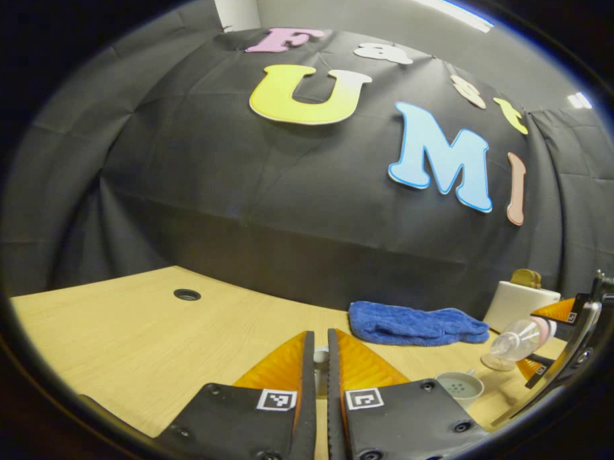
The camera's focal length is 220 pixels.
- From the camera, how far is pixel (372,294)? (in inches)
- ~19.9 in.
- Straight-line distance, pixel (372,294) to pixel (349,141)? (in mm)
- ~458 mm.
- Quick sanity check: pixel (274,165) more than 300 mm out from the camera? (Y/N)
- Y.
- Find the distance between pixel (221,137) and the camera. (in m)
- ~0.503 m.
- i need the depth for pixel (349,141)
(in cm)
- ~51.2 cm.
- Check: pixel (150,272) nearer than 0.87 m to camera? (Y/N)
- Y.
